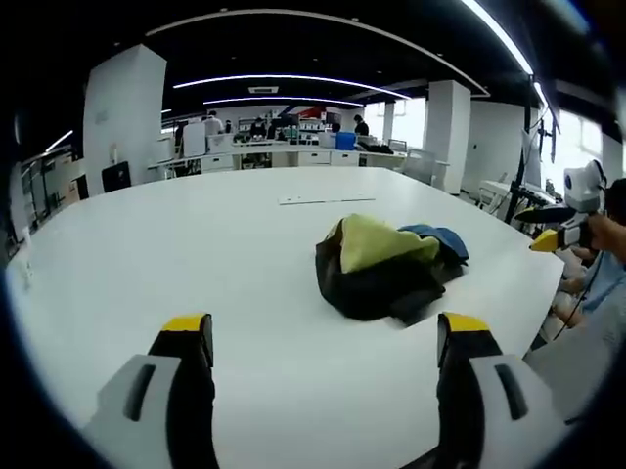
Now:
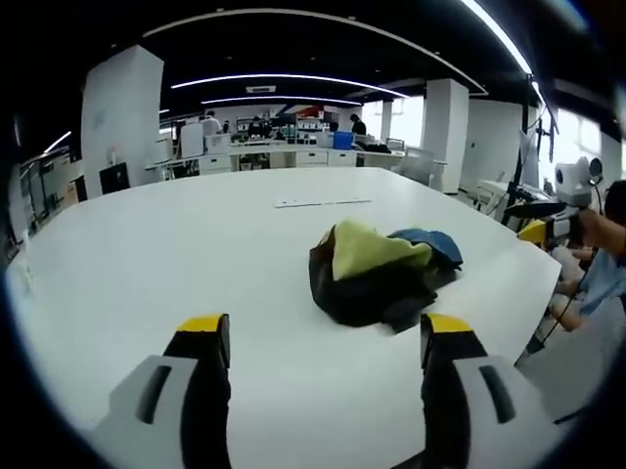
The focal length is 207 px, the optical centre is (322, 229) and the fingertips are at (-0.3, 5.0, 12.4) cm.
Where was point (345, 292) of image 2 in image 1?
[354, 286]
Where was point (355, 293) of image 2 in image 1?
[364, 287]
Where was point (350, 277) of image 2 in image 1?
[359, 270]
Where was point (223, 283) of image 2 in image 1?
[225, 279]
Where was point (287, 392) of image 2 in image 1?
[292, 386]
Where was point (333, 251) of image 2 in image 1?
[340, 245]
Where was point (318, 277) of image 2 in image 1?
[326, 271]
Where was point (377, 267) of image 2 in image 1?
[385, 260]
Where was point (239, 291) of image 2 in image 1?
[241, 287]
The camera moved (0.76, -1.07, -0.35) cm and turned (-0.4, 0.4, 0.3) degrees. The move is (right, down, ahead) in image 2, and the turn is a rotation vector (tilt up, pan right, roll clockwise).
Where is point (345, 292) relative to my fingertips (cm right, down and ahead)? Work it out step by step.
Same point in image 1: (354, 286)
Lens distortion: small
With the camera's turn undone = (354, 286) rotated by (0.4, -0.4, -0.3) degrees = (353, 284)
Disparity in x = 353 - 345 = 8 px, too small to triangulate
Estimated depth ≈ 22.2 cm
Right of the camera ≈ 2.6 cm
Down from the camera ≈ 7.0 cm
From the fingertips = (right, down, depth) - fingertips = (2.6, 7.0, 22.2) - (-0.3, 5.0, 12.4) = (2.9, 2.0, 9.8) cm
If I closed now, would that point be between the fingertips? no
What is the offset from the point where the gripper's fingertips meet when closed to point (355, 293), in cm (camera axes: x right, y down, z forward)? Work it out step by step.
Same point in image 1: (364, 287)
Lens distortion: small
With the camera's turn undone = (364, 287) rotated by (0.4, -0.4, -0.3) degrees = (363, 285)
Disparity in x = 363 - 355 = 8 px, too small to triangulate
Estimated depth ≈ 22.1 cm
Right of the camera ≈ 3.7 cm
Down from the camera ≈ 7.1 cm
From the fingertips = (right, down, depth) - fingertips = (3.7, 7.1, 22.1) - (-0.3, 5.0, 12.4) = (4.0, 2.1, 9.7) cm
If I closed now, would that point be between the fingertips? no
